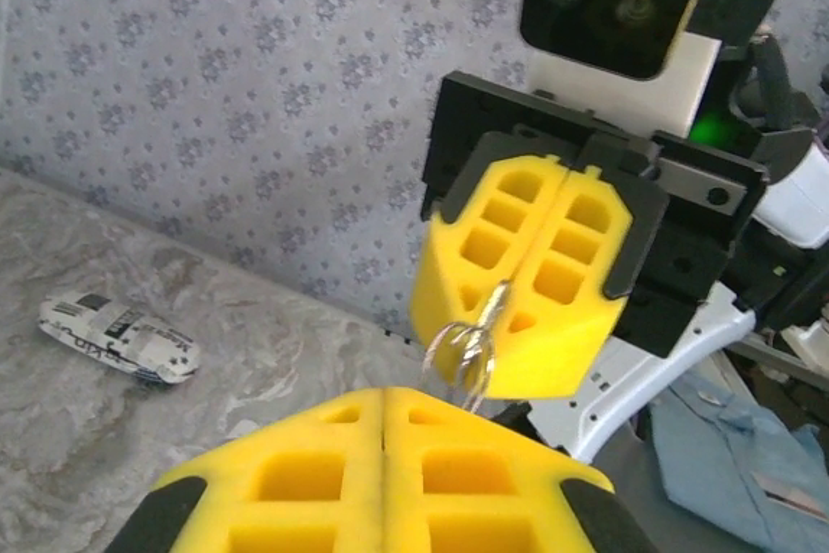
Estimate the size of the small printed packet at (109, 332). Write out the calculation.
Physical size ~ 16.1 cm
Edges: (40, 304), (197, 368)
Apparent size = sqrt((197 - 40)**2 + (368 - 304)**2) = 170 px
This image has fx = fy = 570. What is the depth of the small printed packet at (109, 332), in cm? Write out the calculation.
Distance from the camera = focal length * physical size / apparent size = 570 * 16.1 / 170 = 54.0 cm
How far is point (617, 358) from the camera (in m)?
0.465
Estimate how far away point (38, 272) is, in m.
0.622
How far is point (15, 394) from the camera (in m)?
0.492
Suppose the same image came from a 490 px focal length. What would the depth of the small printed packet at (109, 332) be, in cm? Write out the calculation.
Distance from the camera = focal length * physical size / apparent size = 490 * 16.1 / 170 = 46.4 cm
